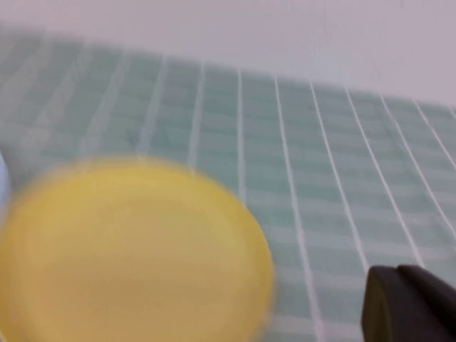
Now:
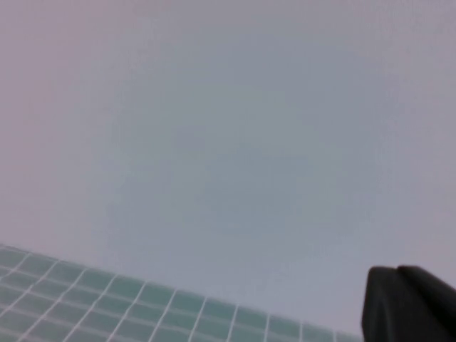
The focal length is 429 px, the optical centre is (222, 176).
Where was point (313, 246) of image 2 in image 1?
out of view
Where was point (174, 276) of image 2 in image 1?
[91, 35]
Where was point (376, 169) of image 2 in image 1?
out of view
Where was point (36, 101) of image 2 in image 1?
out of view
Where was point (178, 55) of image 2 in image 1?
out of view
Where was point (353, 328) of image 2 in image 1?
[296, 74]
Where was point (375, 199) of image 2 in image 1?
out of view
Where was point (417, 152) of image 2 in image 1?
out of view
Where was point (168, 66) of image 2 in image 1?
out of view
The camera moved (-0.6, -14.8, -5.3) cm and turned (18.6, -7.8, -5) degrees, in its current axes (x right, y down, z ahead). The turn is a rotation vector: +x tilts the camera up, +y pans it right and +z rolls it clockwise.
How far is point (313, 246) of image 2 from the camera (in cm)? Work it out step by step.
Match in image 1: out of view, so can't triangulate
Depth by eye ~ 56.5 cm
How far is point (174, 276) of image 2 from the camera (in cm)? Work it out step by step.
Match in image 1: (91, 35)
Lens distortion: small
Without the rotation = (91, 35) rotated by (-18.6, 7.8, 5) degrees = (164, 174)
Disparity in y = 174 - 276 = -102 px
Pixels from centre = 174 - 176 = -2 px
Depth = (focal length * move down - pixels from centre * move ahead) / disparity = (429 * (-14.8) - (-2) * (-5.3)) / (-102) = (-6349.2 - 10.6) / (-102) = -6359.8 / (-102) = 62.4 cm
